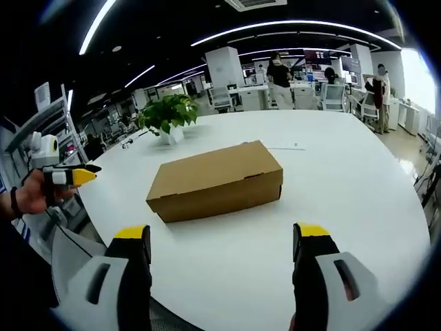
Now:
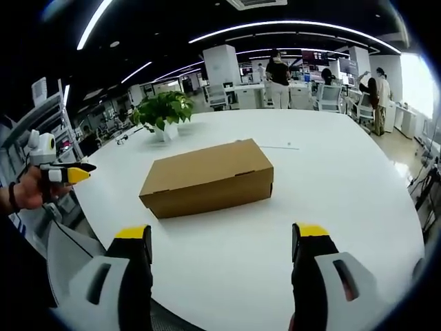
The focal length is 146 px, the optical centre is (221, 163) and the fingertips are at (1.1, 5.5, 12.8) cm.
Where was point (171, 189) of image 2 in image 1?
[178, 193]
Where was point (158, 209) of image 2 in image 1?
[166, 214]
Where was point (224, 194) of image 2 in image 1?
[233, 198]
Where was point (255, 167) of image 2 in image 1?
[264, 169]
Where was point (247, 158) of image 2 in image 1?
[255, 161]
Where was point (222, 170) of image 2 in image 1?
[231, 173]
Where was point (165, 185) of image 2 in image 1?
[172, 189]
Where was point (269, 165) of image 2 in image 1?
[278, 167]
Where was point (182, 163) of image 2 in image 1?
[189, 166]
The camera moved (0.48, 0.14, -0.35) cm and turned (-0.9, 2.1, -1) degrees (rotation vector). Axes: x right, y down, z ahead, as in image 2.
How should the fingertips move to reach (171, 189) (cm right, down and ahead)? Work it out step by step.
Same point in image 1: (178, 193)
Lens distortion: small
Corrected for the turn = (178, 193) rotated by (0.9, -2.1, 1) degrees = (172, 190)
Disparity in x = 172 − 171 = 1 px, too small to triangulate
Estimated depth ≈ 28.1 cm
Right of the camera ≈ -10.2 cm
Down from the camera ≈ 5.5 cm
From the fingertips = (right, down, depth) − fingertips = (-10.2, 5.5, 28.1) − (1.1, 5.5, 12.8) = (-11.3, 0.0, 15.3) cm
Would the fingertips close on that exact spot? no
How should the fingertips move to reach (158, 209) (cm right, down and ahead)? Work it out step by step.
Same point in image 1: (166, 214)
Lens distortion: small
Corrected for the turn = (166, 214) rotated by (0.9, -2.1, 1) degrees = (159, 211)
Disparity in y = 211 − 209 = 2 px, too small to triangulate
Estimated depth ≈ 31.1 cm
Right of the camera ≈ -14.8 cm
Down from the camera ≈ 11.1 cm
From the fingertips = (right, down, depth) − fingertips = (-14.8, 11.1, 31.1) − (1.1, 5.5, 12.8) = (-15.9, 5.6, 18.3) cm
Would the fingertips close on that exact spot? no
